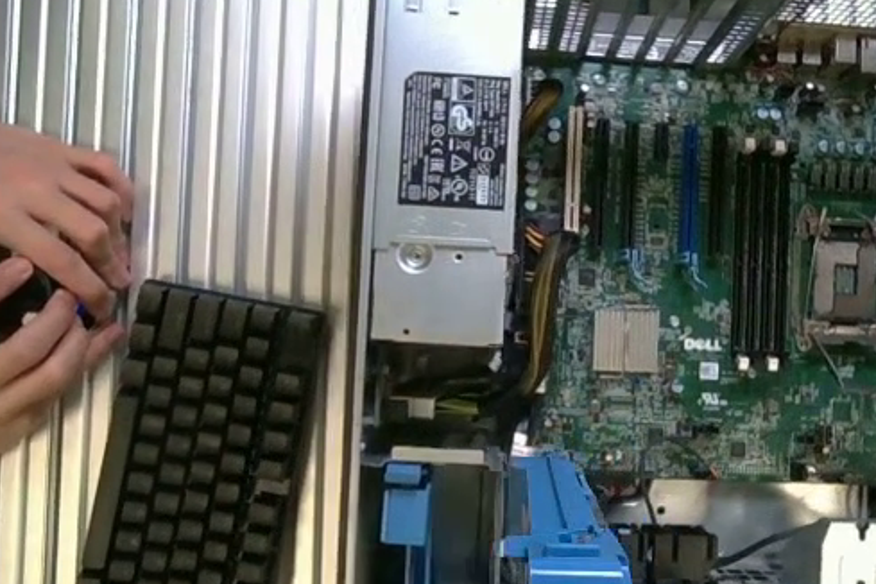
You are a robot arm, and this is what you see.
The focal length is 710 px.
To keep the black keyboard seen at <188, 506> in the shot while discarding one half, right or left, which half goes?
=> right
Which way does the green motherboard seen at <753, 257> travel if it's shoved inward, toward the photo's middle, left or right?
=> left
